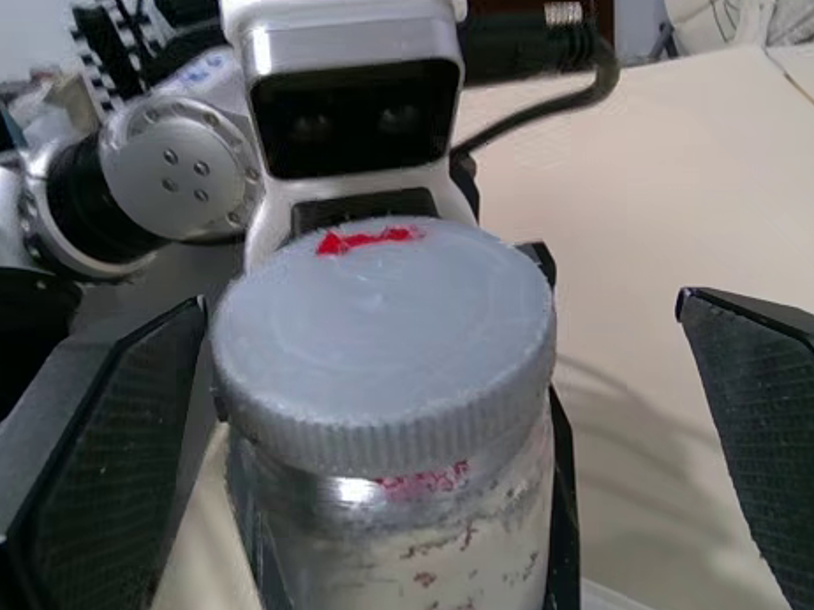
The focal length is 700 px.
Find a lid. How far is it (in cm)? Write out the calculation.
Position in the image: (384, 348)
Edge pixels: (220, 370), (553, 323)
Span in pixels = sqrt((553 - 220)^2 + (370 - 323)^2) = 336 px
True span: about 4.3 cm
Distance from the camera = focal length * true span / span in pixels = 700 * 4.3 / 336 = 9.0 cm
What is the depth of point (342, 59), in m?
0.126
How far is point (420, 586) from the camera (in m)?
0.090
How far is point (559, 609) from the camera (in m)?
0.113
